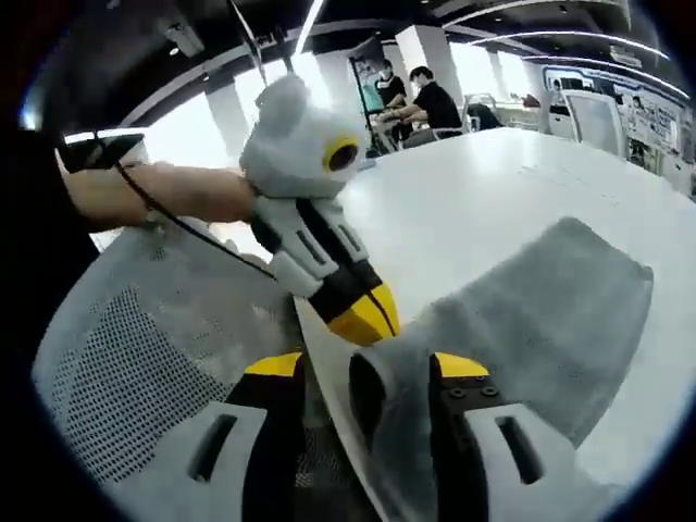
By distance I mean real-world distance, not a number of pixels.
what is distance between pixel 511,140 and pixel 536,318
=> The distance is about 80.9 cm.
Which would the camera see as farther away: pixel 536,318 or pixel 444,133?
=> Pixel 444,133, it's more distant.
camera to pixel 213,159 distance pls
=> 331.9 cm or so.
